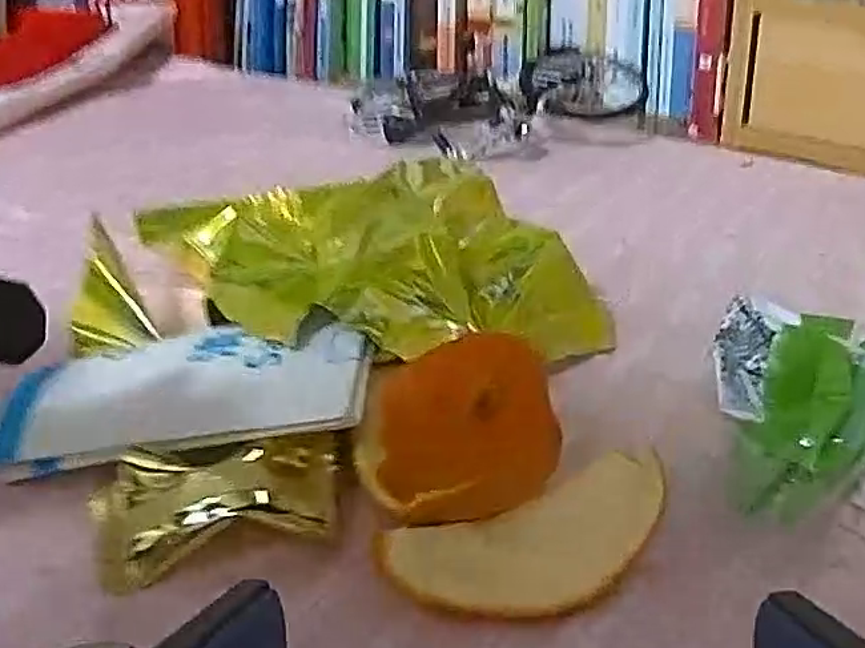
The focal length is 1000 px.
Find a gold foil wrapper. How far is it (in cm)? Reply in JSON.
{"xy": [410, 254], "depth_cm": 29.2}
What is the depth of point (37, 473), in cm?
25.3
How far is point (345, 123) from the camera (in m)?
0.554
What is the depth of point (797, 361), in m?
0.228
